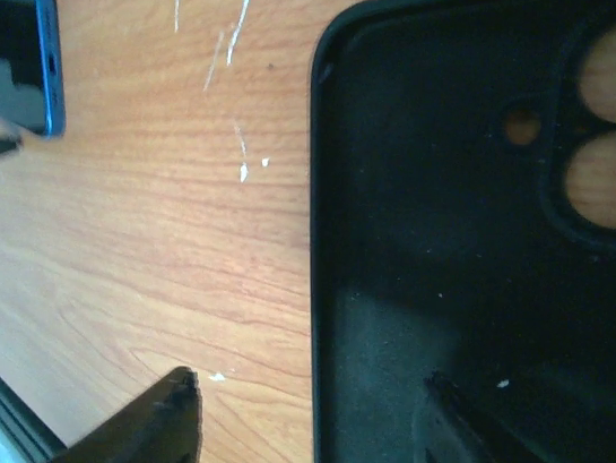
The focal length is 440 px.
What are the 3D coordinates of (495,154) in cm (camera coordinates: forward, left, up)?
(8.5, -3.6, 1.5)

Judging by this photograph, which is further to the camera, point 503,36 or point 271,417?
point 271,417

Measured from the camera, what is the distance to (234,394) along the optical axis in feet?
0.54

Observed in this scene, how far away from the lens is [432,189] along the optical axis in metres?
0.09

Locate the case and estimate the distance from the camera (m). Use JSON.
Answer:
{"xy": [475, 250], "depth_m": 0.092}

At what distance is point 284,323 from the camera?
0.454 feet

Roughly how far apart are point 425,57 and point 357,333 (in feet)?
0.22

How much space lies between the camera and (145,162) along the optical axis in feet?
0.56

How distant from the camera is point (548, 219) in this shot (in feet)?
0.27

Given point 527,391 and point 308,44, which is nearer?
point 527,391

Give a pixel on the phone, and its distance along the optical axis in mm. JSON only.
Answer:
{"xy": [6, 63], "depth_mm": 218}

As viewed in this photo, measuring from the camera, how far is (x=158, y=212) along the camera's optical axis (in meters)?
0.17

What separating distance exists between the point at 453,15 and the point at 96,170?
0.17 m

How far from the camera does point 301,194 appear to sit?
0.403 feet

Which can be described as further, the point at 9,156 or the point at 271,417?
the point at 9,156

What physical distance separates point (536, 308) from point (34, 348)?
0.34 m

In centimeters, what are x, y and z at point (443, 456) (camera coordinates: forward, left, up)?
(8.0, -2.5, -4.1)

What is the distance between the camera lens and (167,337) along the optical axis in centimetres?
18.7

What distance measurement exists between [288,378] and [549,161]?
0.330 ft
